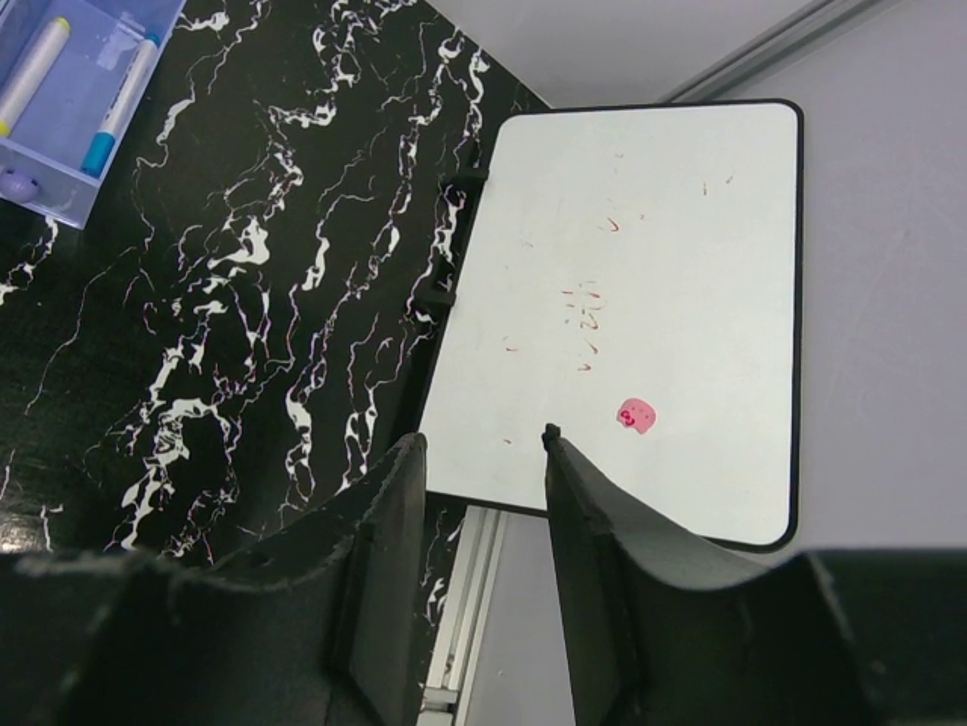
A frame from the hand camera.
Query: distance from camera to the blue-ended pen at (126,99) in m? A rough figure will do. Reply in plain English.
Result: The camera's distance to the blue-ended pen at (126,99) comes out to 0.42 m.
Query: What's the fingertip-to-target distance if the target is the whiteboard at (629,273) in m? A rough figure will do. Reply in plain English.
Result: The straight-line distance between the gripper tips and the whiteboard at (629,273) is 0.40 m.
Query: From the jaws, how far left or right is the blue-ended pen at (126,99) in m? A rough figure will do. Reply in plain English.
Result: The lateral offset of the blue-ended pen at (126,99) from the gripper fingertips is 0.26 m to the left.
